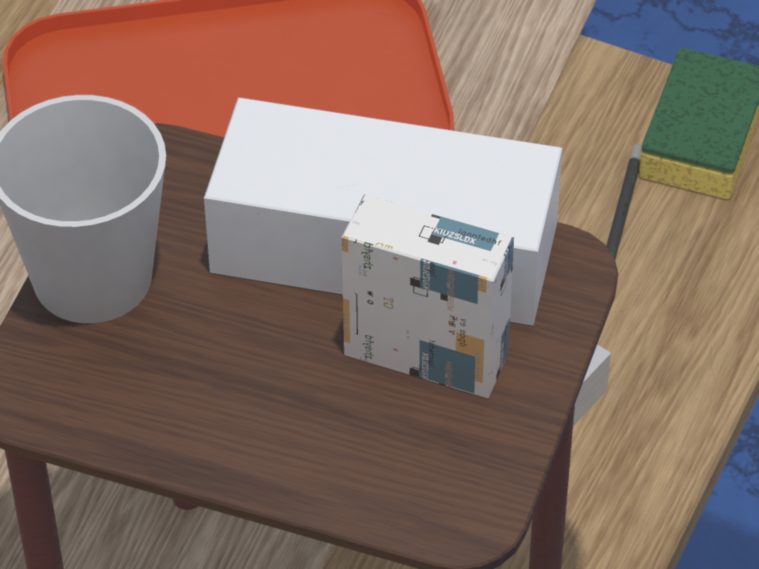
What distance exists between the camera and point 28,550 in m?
1.31

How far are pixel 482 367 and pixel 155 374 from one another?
0.15m

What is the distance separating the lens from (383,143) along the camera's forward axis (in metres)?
1.26

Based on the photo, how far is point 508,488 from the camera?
1.21 meters

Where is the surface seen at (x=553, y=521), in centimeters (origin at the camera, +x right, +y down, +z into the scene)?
(9.1, 12.4, 144.1)

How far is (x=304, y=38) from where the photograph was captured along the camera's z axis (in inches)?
70.22

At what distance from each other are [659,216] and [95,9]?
392 millimetres

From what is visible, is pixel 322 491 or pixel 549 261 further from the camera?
pixel 549 261

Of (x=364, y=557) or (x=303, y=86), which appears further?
(x=303, y=86)

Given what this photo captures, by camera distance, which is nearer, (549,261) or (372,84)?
(549,261)

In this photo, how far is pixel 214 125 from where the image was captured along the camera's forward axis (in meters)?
1.74

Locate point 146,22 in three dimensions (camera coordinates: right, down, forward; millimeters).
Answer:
(-151, -170, 1793)

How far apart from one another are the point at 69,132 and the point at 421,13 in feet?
1.86

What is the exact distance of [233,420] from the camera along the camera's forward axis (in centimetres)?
123.0

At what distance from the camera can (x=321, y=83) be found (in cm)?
175.8

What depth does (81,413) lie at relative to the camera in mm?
1232

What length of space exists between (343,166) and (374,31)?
545 millimetres
